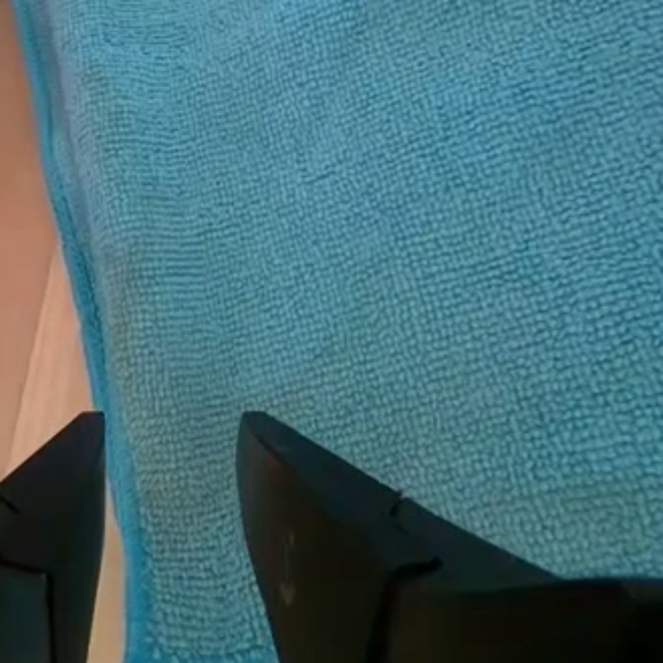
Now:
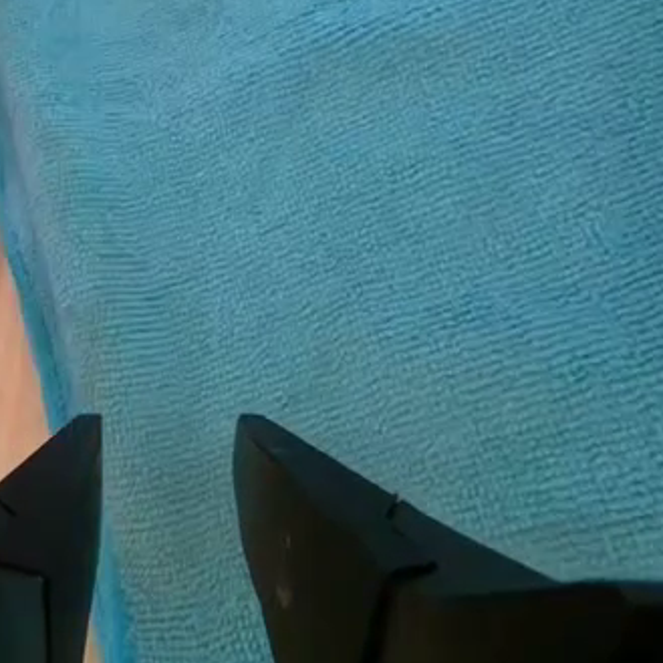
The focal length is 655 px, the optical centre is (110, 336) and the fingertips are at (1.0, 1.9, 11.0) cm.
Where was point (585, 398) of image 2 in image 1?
[631, 360]
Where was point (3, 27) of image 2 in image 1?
out of view
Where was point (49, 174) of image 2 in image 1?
[93, 114]
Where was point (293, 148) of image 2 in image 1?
[344, 94]
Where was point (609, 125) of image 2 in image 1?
out of view
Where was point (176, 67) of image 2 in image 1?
[228, 10]
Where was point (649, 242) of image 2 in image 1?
out of view
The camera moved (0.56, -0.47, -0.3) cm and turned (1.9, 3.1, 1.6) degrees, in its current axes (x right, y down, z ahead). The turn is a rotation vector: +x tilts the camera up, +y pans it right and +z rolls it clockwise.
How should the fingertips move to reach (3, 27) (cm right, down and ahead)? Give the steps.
Match in image 1: out of view, so can't triangulate
Depth by eye ≈ 21.3 cm
Right of the camera ≈ -3.5 cm
Down from the camera ≈ -10.2 cm
From the fingertips = (right, down, depth) - fingertips = (-3.5, -10.2, 21.3) - (1.0, 1.9, 11.0) = (-4.5, -12.1, 10.3) cm
Would the fingertips close on that exact spot? no
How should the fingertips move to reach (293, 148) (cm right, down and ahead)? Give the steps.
Match in image 1: (344, 94)
Lens distortion: too large to triangulate
Depth by eye ≈ 16.5 cm
Right of the camera = (x - centre x) * depth / focal length = (293 - 110) * 16.5 / 655 = 4.6 cm
Down from the camera = (y - centre y) * depth / focal length = (148 - 336) * 16.5 / 655 = -4.7 cm
From the fingertips = (right, down, depth) - fingertips = (4.6, -4.7, 16.5) - (1.0, 1.9, 11.0) = (3.6, -6.6, 5.5) cm
Would the fingertips close on that exact spot? no
